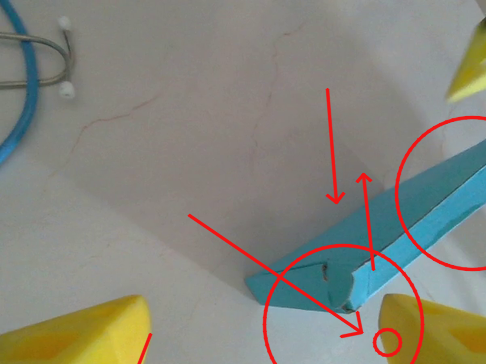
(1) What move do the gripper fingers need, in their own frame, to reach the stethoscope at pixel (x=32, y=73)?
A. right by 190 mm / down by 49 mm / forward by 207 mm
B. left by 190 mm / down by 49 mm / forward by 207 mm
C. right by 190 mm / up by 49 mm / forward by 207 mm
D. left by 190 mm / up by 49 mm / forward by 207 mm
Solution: D. left by 190 mm / up by 49 mm / forward by 207 mm
